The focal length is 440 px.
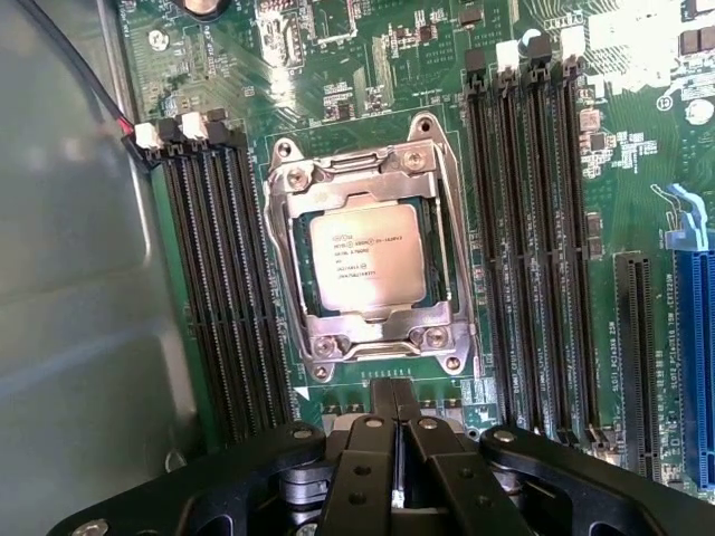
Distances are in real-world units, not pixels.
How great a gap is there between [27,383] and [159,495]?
7.9 cm

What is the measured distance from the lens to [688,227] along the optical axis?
0.146 meters

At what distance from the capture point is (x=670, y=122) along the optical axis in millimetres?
153

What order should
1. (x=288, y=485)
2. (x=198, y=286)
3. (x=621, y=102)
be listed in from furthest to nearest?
(x=198, y=286), (x=621, y=102), (x=288, y=485)

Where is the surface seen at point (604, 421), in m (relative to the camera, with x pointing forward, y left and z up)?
(0.173, -0.099, -0.059)

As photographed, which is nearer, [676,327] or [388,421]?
[388,421]

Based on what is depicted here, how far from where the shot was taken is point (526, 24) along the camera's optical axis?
0.156m

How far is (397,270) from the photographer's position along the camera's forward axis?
17.1 centimetres

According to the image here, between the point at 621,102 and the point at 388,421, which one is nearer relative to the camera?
the point at 388,421

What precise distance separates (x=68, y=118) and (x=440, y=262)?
5.72 inches

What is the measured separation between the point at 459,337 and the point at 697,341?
83 millimetres

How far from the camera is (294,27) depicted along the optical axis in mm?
171

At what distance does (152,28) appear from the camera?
18.1 cm

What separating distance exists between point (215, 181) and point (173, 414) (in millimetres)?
106

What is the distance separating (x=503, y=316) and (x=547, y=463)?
8.4cm

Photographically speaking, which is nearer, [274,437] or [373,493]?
[373,493]

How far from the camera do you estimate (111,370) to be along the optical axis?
16.3 centimetres

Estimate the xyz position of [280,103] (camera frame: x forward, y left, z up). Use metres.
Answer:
(0.177, 0.031, 0.068)

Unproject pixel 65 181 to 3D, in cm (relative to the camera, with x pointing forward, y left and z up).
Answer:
(15.1, 10.1, 3.2)

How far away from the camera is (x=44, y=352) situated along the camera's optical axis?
13.6 centimetres

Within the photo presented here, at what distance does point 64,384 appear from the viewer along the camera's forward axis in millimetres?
143

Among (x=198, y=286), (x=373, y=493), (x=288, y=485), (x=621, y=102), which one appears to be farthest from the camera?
(x=198, y=286)

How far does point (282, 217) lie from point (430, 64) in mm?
82
